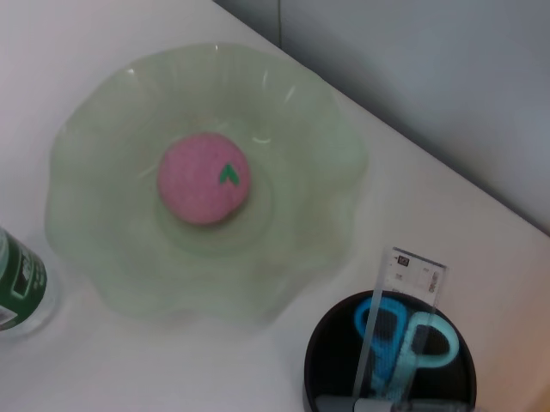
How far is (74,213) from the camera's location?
35.7 cm

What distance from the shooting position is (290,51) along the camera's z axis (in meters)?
0.485

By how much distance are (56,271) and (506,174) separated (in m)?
0.341

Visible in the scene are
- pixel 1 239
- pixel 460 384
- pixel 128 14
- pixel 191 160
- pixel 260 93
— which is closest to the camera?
pixel 460 384

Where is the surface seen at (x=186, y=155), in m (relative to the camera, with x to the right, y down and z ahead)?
(-0.065, -0.035, 0.356)

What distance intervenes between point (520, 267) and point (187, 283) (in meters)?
0.242

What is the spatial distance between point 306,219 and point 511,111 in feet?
0.518

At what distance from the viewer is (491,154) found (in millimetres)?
389

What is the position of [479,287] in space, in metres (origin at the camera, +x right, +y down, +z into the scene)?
(0.142, 0.057, 0.375)

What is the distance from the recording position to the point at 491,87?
344mm

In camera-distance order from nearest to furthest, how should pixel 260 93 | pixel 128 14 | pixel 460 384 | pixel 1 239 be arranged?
pixel 460 384, pixel 1 239, pixel 260 93, pixel 128 14

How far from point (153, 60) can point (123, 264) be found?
0.506 feet

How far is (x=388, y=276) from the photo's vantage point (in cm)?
25.5

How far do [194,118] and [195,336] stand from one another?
0.171 m

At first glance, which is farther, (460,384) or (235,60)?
(235,60)

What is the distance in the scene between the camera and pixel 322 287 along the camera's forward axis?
0.376 m

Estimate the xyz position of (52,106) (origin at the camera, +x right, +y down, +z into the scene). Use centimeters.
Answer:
(-19.4, -8.6, 44.8)

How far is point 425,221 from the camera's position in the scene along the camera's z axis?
0.396m

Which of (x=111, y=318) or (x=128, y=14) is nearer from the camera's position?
(x=111, y=318)

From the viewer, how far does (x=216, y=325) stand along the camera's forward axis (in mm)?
367

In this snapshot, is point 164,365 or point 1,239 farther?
point 164,365

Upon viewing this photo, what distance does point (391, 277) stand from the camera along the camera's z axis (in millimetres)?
255

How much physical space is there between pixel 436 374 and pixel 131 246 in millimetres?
231
